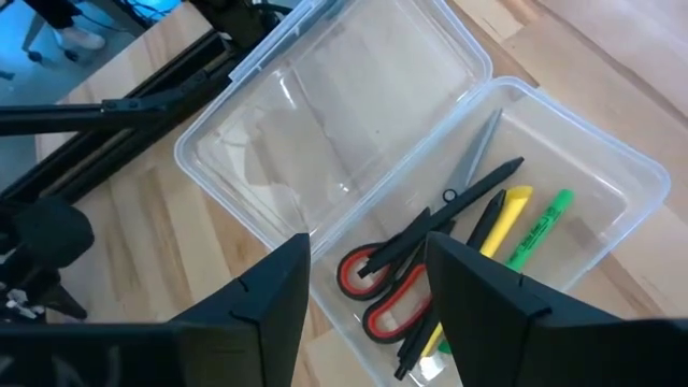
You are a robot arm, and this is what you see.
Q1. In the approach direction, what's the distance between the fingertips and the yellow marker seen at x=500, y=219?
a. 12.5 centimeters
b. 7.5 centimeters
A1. a.

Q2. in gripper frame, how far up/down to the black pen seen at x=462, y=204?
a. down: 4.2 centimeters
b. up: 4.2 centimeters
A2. a.

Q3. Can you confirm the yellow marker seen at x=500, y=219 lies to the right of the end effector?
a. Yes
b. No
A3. a.

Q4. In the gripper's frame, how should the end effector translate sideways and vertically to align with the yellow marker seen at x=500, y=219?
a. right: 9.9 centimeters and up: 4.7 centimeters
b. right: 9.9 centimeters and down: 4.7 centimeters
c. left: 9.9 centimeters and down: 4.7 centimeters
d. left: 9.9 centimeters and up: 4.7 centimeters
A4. b.

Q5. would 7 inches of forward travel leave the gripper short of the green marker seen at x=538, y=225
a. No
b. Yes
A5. a.

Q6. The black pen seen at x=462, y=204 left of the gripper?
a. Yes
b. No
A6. b.

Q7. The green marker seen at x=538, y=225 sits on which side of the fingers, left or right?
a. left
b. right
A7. b.

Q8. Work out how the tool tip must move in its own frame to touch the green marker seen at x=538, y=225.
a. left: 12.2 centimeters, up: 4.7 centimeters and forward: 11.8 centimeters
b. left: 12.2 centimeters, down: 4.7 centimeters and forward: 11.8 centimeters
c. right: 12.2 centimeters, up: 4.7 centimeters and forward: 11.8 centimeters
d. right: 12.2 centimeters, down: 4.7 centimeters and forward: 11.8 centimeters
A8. d.

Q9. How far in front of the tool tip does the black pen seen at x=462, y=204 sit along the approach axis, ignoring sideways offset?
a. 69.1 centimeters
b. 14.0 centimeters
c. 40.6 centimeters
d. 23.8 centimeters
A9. b.

